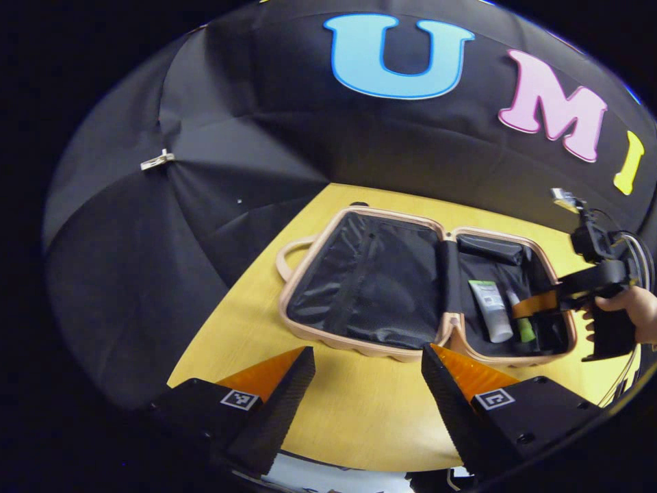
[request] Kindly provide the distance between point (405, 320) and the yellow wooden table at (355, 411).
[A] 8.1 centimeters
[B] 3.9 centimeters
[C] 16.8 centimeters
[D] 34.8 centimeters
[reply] C
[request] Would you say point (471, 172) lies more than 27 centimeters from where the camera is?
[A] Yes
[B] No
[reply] A
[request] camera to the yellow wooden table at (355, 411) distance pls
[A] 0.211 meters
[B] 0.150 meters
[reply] A
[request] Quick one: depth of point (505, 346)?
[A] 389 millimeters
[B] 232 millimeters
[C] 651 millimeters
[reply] B
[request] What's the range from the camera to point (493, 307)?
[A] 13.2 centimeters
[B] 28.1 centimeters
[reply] B
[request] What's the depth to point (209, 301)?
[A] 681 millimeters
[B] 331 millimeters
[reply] A
